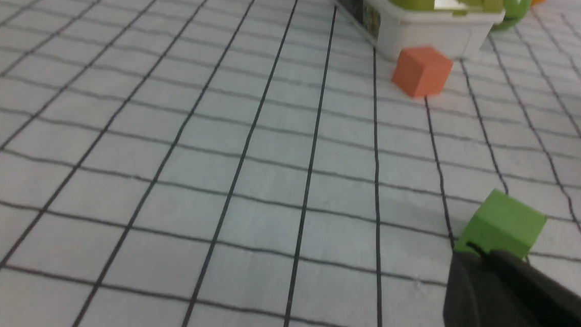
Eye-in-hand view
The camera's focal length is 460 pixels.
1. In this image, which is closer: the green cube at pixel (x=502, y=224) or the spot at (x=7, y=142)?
The green cube at pixel (x=502, y=224)
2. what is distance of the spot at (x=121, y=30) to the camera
About 43.1 centimetres
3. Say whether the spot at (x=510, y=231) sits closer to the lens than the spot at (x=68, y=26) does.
Yes
